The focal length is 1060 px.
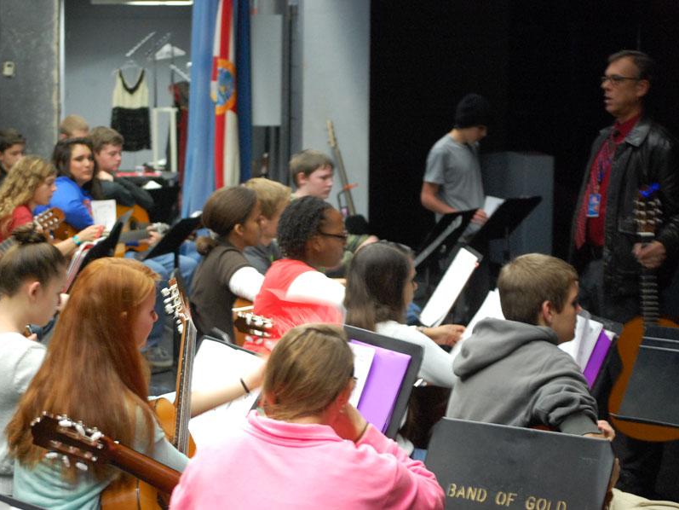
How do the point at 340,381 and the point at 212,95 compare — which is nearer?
the point at 340,381

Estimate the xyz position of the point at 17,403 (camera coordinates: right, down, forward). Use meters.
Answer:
(-0.90, 0.41, 2.97)

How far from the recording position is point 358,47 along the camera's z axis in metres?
8.41

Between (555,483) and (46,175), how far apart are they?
4.50 m

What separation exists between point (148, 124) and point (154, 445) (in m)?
13.8

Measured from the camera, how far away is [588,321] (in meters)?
3.59

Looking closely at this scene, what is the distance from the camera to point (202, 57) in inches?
325

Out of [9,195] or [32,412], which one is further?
[9,195]

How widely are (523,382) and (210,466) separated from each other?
107 centimetres

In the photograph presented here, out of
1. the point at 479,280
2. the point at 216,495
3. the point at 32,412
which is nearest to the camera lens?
the point at 216,495

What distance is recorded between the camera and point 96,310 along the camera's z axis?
2.62 metres

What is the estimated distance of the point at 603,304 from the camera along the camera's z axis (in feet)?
17.2

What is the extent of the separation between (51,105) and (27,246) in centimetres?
992

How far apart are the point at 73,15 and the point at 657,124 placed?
45.1ft

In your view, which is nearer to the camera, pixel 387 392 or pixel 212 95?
pixel 387 392

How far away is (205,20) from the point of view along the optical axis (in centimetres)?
822

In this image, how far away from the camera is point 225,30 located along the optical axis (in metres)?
8.21

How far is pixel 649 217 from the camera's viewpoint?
4.93 metres

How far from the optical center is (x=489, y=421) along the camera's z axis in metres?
2.92

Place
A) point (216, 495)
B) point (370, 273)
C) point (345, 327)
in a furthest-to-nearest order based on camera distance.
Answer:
1. point (370, 273)
2. point (345, 327)
3. point (216, 495)

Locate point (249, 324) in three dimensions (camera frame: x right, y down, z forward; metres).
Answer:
(-0.28, 0.22, 3.34)

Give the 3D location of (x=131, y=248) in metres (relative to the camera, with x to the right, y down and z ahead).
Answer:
(-1.42, -0.04, 7.26)

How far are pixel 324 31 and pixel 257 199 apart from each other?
371 centimetres
